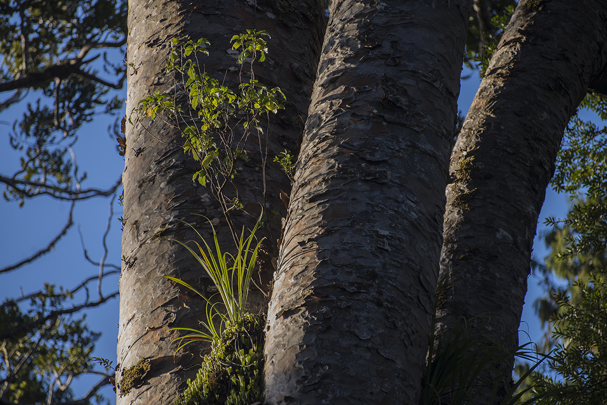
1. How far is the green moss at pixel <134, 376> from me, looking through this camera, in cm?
221.6 cm
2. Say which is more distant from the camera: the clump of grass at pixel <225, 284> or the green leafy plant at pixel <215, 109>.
the green leafy plant
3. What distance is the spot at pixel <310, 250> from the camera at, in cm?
190.5 cm
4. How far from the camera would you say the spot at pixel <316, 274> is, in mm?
1848 mm
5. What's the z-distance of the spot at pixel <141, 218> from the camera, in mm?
2596 mm
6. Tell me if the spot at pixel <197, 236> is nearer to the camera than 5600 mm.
yes
